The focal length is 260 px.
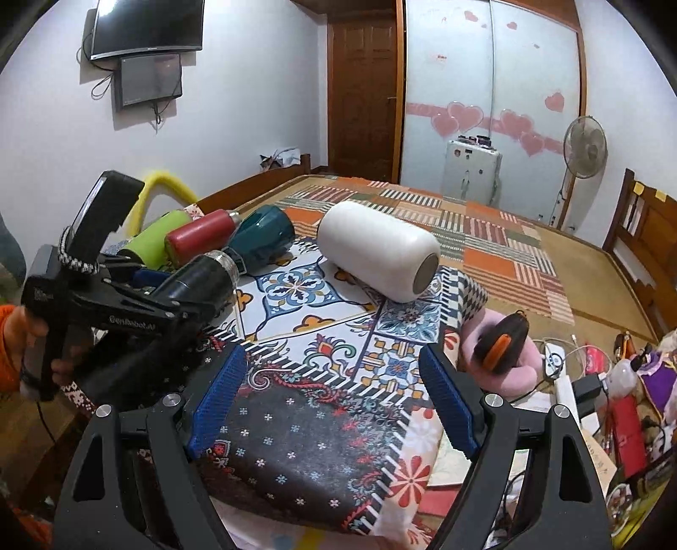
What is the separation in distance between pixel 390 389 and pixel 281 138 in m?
2.41

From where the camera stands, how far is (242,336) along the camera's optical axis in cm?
24.4

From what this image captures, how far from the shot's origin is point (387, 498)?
0.12 m

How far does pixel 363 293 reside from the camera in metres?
0.30

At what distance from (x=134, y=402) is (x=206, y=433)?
0.18 m

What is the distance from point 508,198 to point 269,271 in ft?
6.98

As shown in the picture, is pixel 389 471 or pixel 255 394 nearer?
pixel 389 471

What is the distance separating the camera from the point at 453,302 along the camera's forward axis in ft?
0.93

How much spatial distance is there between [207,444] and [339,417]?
5.25 inches

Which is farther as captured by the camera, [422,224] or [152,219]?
[152,219]

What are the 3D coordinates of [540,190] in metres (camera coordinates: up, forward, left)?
(0.724, 1.497, -1.672)

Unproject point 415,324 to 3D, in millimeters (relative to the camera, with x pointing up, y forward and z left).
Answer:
(-46, 260, -88)

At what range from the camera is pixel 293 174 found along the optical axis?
1.38m

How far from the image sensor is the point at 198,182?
57.31 inches

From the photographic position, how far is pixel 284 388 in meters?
0.20

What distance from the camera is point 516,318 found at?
37.5cm

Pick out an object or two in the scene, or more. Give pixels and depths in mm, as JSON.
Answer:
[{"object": "pink cushion", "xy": [509, 382], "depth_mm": 326}, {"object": "patterned cloth", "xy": [296, 427], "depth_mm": 172}, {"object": "flask", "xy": [203, 275], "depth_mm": 237}]

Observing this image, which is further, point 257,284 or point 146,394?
point 257,284
